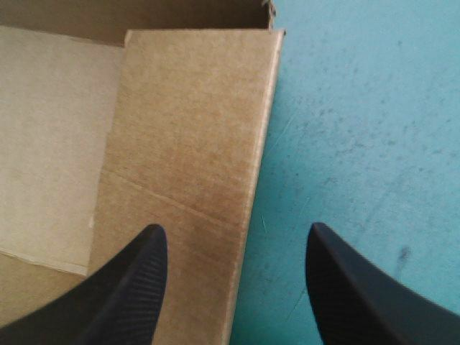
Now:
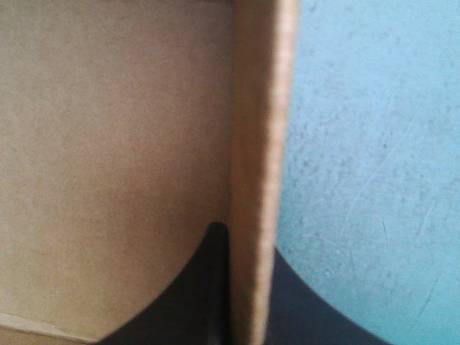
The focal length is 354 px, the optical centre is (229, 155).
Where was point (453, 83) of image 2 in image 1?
[326, 89]
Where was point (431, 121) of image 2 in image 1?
[304, 124]
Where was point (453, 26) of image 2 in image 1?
[327, 36]
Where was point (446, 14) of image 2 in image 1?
[320, 24]
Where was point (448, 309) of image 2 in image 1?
hidden
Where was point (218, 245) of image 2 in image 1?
on the gripper
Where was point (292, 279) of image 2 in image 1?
on the gripper
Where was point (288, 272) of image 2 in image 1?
on the gripper
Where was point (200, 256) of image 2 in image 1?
on the gripper
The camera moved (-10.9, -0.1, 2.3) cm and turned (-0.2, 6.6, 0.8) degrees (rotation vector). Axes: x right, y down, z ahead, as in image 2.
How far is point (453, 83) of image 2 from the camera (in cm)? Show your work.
In image 1: (326, 89)
Lens distortion: small
With the camera's turn undone = (326, 89) rotated by (0.2, -6.6, -0.8) degrees = (282, 88)
Disparity in x = 282 − 453 = -171 px
Pixels from centre = 282 − 229 = 53 px
Depth = (focal length × move right − pixels from centre × move ahead) ÷ disparity = (354 × (-10.9) − 53 × 2.3) ÷ (-171) = (-3858.6 − 121.9) ÷ (-171) = -3980.5 ÷ (-171) = 23.3 cm
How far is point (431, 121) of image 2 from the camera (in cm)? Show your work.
In image 1: (304, 124)
Lens distortion: small
With the camera's turn undone = (304, 124) rotated by (0.2, -6.6, -0.8) degrees = (262, 123)
Disparity in x = 262 − 431 = -169 px
Pixels from centre = 262 − 229 = 33 px
Depth = (focal length × move right − pixels from centre × move ahead) ÷ disparity = (354 × (-10.9) − 33 × 2.3) ÷ (-169) = (-3858.6 − 75.9) ÷ (-169) = -3934.5 ÷ (-169) = 23.3 cm
